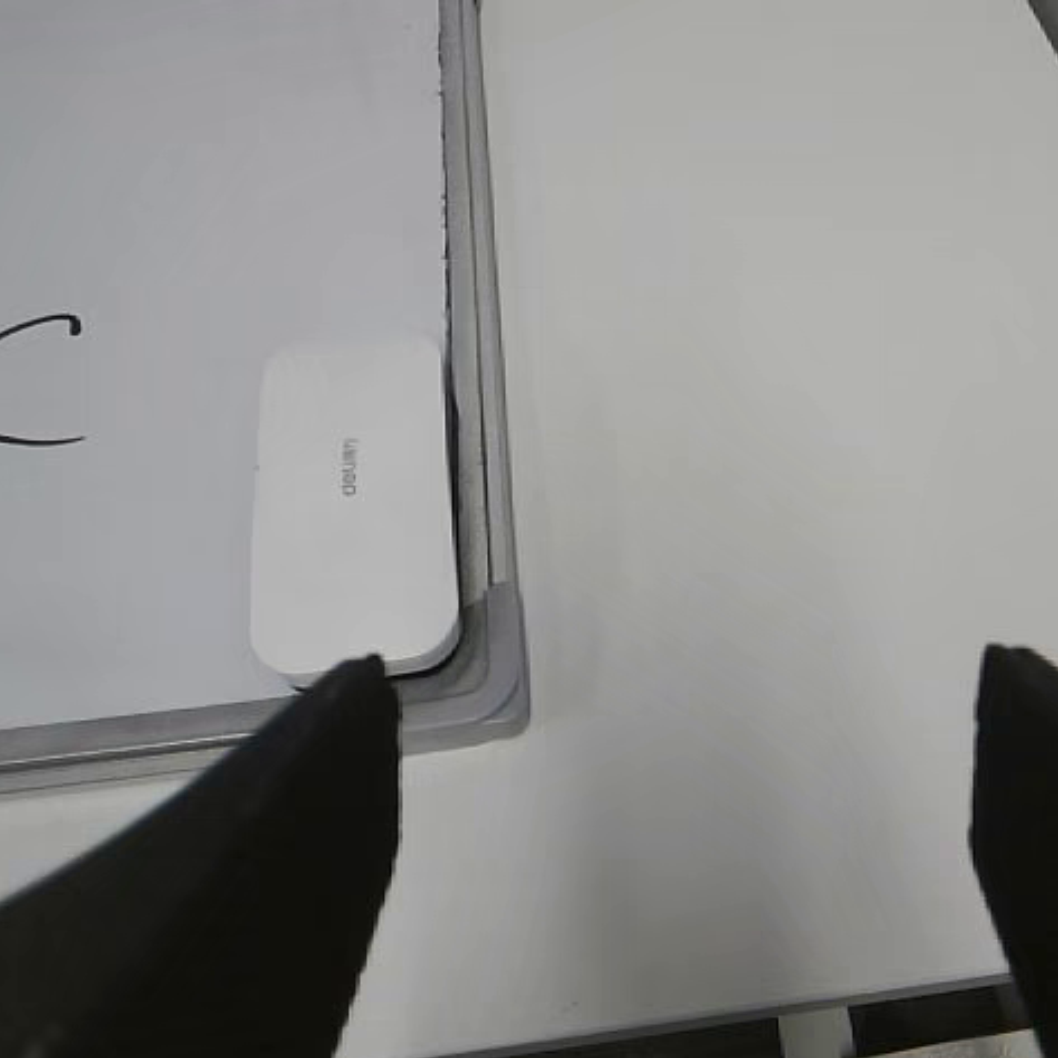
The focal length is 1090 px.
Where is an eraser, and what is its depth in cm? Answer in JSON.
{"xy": [350, 508], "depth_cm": 35.7}
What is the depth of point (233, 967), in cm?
7.8
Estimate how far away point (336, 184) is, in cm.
47.9
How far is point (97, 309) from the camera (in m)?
0.433
